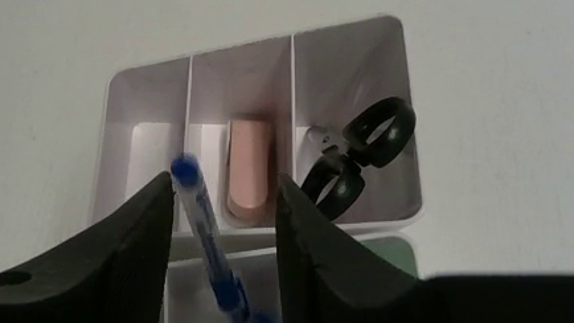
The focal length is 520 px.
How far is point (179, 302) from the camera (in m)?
0.242
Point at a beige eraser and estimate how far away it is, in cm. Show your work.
Position in the image: (249, 192)
Edges: (229, 170), (269, 172)
Apparent size = sqrt((269 - 229)**2 + (172 - 170)**2) = 40 px
Physical size ~ 2.3 cm
Distance from the camera = focal length * physical size / apparent size = 520 * 2.3 / 40 = 29.9 cm
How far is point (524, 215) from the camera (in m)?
0.335
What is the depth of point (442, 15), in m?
0.393
